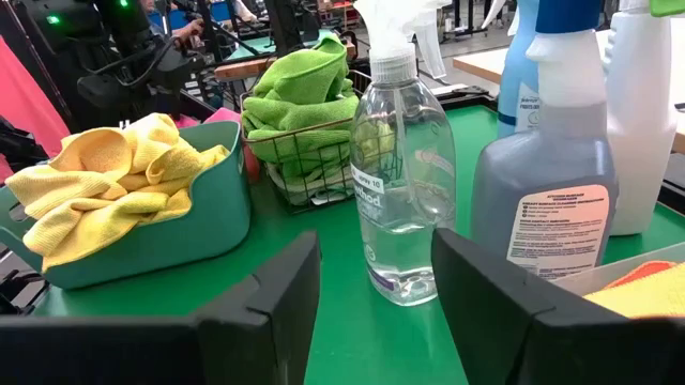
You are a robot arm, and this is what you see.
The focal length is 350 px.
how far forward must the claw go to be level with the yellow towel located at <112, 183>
Around 25.4 cm

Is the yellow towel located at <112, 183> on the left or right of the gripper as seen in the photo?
Left

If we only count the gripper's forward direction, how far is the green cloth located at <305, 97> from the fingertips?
Around 34.6 cm

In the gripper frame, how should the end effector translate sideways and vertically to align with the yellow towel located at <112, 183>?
25.5 cm left, then 6.7 cm down

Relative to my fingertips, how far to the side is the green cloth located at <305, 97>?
5.4 cm left

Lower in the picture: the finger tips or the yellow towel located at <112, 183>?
The finger tips

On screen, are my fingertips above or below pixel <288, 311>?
Above

